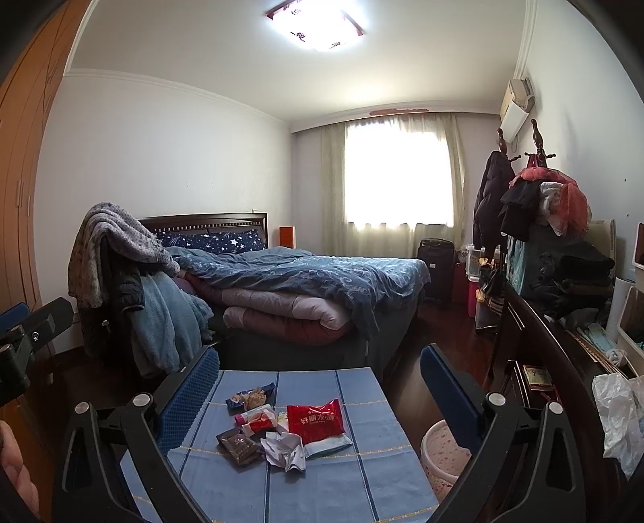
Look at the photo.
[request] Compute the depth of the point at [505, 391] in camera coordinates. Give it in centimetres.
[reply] It's roughly 81.3 cm from the lens.
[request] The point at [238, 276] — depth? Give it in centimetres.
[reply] Its depth is about 100.2 cm.
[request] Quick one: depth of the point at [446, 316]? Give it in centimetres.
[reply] The depth is 231.6 cm.
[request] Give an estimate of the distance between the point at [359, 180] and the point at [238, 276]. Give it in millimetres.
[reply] About 2780 mm.
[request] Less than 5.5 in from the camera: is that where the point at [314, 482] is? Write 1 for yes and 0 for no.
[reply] 0
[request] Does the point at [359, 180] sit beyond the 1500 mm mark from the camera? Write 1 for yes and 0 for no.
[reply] 1
